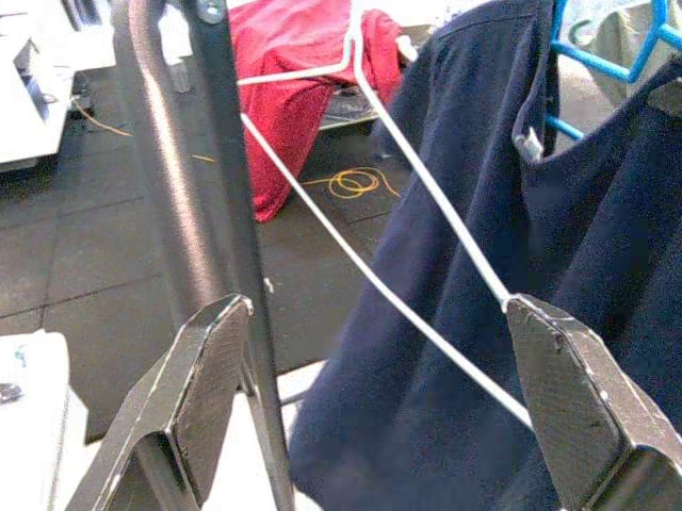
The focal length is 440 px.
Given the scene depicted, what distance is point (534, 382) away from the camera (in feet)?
0.314

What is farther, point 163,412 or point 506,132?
point 506,132

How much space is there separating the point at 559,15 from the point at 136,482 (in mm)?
320

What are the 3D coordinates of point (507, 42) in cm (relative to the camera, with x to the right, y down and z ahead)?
(11.4, -14.7, 29.8)

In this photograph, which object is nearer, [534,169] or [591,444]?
[591,444]

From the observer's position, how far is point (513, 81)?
0.286m

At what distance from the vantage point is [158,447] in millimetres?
66

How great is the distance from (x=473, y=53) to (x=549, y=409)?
0.292 m

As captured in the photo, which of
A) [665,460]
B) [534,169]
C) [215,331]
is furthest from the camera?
[534,169]

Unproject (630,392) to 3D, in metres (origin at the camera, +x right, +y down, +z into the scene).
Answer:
(0.047, 0.023, 0.071)

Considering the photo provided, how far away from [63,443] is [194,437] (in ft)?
2.113

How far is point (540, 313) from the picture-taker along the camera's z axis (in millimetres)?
96

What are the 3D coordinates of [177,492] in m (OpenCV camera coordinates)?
(-0.027, 0.039, 0.070)

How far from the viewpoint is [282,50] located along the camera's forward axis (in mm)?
1101

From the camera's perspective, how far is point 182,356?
8.0 cm

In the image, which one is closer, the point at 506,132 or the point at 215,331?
the point at 215,331

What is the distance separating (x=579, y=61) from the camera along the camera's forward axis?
0.259 meters

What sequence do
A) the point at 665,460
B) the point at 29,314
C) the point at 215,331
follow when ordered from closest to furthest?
the point at 665,460 → the point at 215,331 → the point at 29,314

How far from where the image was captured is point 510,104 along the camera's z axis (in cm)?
28.6

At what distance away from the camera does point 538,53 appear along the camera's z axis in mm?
279

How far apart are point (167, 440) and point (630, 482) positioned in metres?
0.071

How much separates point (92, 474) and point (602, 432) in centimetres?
7.9
